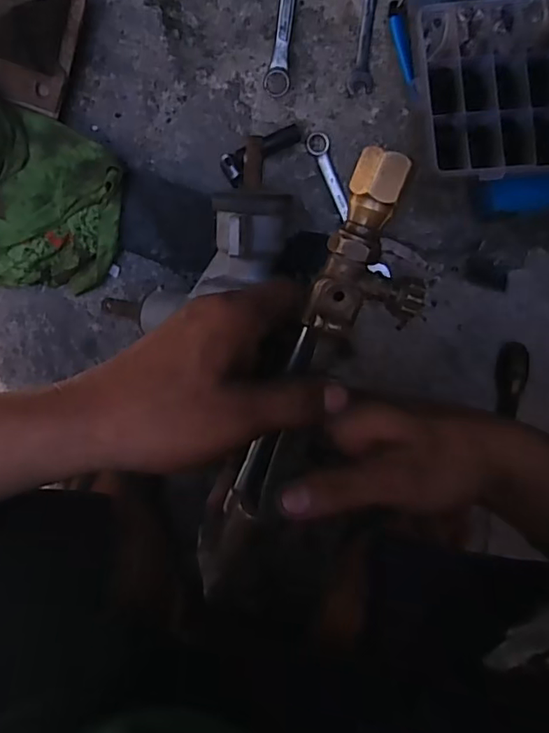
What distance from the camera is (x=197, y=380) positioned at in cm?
23.0

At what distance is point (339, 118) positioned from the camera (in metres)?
0.513

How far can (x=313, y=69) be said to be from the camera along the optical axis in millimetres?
504

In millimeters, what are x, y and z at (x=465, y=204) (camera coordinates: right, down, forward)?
(176, -152, 507)

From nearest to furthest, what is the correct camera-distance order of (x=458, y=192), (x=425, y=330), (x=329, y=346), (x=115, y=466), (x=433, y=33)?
(x=115, y=466) < (x=329, y=346) < (x=433, y=33) < (x=458, y=192) < (x=425, y=330)

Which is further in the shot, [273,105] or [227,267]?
[273,105]

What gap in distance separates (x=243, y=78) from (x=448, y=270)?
282 millimetres

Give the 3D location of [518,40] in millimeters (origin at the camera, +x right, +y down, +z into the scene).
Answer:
(186, -249, 403)

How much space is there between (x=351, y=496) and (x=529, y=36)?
1.217 feet

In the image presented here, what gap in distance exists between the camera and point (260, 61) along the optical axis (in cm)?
51.1

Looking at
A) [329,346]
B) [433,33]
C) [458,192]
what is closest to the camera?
[329,346]

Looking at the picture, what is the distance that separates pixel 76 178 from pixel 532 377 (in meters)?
0.497

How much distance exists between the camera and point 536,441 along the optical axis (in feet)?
0.969

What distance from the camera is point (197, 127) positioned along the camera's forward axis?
52.0 centimetres

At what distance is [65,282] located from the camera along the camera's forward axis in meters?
0.556

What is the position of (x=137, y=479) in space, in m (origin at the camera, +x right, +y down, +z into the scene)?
(-0.132, 0.105, 0.523)

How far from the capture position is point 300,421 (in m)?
0.250

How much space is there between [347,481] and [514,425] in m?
0.092

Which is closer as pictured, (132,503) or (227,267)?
(227,267)

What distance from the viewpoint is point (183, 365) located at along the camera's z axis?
0.753 feet

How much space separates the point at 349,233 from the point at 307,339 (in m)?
0.057

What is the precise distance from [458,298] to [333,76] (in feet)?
0.818

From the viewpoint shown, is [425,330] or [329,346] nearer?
[329,346]
